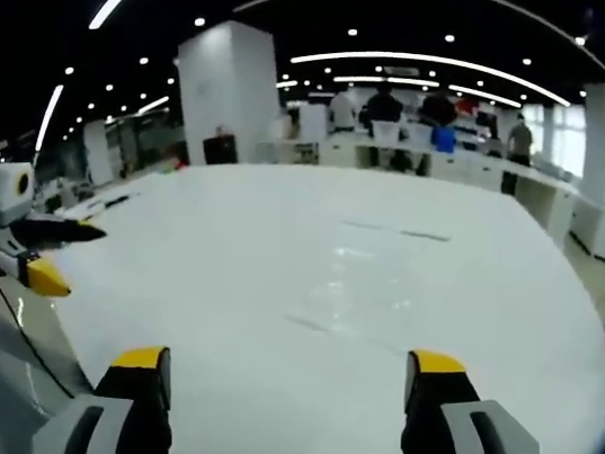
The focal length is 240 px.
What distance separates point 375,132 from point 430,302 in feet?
7.611

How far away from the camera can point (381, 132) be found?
2.246 m

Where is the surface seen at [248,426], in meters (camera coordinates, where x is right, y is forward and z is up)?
(-0.052, 0.177, -0.207)

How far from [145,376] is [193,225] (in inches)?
28.95

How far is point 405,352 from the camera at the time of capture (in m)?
0.246

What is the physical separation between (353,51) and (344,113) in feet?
5.459

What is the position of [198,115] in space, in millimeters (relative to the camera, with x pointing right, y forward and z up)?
(-1285, 2566, 1427)

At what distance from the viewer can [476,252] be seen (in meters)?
0.403

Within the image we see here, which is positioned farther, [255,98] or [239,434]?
[255,98]

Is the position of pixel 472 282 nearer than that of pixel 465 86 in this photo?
Yes

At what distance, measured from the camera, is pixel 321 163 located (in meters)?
2.528

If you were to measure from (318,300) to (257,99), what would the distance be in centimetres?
316.2

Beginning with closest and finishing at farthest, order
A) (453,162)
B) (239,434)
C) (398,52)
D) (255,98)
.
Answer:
(239,434), (453,162), (255,98), (398,52)

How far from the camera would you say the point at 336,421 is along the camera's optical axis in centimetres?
17.9

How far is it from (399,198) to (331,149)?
1.844 meters

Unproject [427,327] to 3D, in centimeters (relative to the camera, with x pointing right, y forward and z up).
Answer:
(17.4, 27.3, -13.5)

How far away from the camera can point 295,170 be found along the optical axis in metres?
1.352

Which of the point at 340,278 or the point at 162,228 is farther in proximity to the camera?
the point at 162,228

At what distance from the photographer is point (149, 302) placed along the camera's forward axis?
1.240 feet

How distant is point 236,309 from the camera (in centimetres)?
35.8

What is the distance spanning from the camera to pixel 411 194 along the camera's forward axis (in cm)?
77.1

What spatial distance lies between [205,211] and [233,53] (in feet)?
8.348

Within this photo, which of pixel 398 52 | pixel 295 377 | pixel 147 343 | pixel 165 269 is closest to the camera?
pixel 295 377
